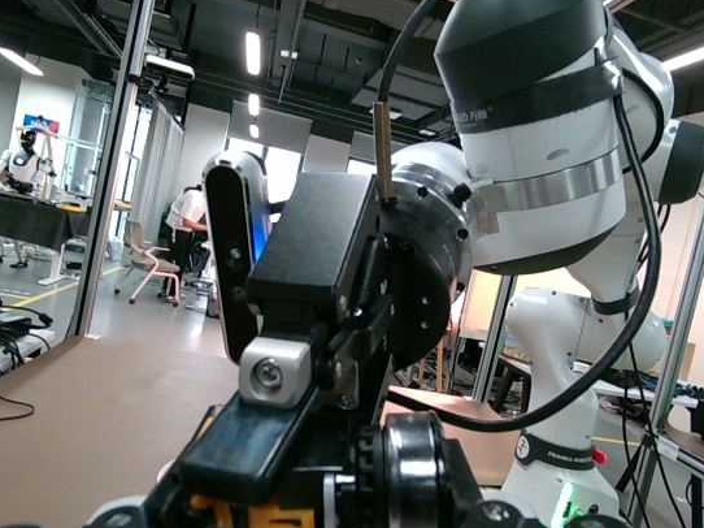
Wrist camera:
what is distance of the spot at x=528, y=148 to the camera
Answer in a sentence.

Looking through the camera, the spot at x=528, y=148 is about 26.7 cm away.

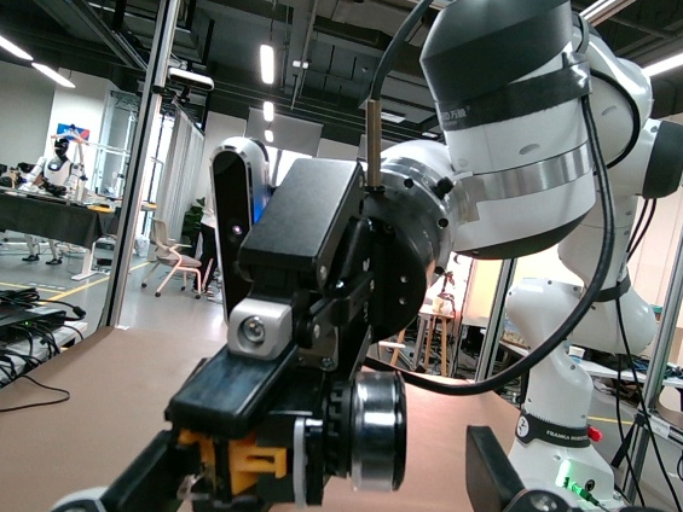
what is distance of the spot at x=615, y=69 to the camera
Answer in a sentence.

Looking through the camera, the spot at x=615, y=69 is about 37.8 cm away.

